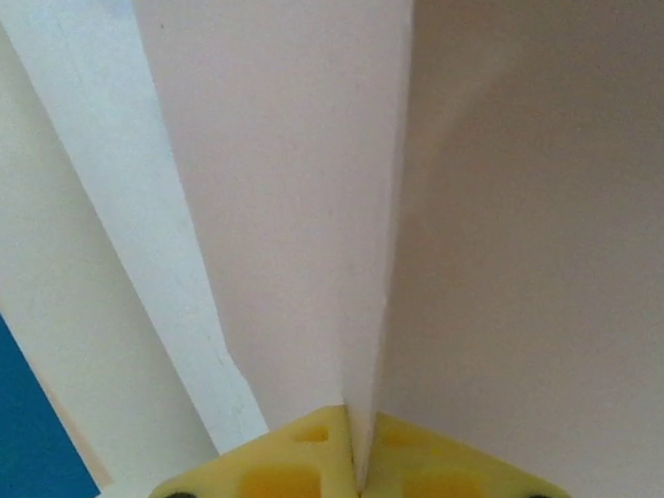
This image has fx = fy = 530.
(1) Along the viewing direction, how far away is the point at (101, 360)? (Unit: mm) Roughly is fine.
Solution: 635
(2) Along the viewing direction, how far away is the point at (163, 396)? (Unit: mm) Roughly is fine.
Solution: 666
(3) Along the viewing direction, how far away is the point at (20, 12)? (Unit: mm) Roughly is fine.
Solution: 475
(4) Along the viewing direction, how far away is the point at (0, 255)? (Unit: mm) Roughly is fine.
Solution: 596
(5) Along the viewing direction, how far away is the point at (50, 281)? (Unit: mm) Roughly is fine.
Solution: 616
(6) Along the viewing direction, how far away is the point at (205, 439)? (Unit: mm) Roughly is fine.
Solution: 687
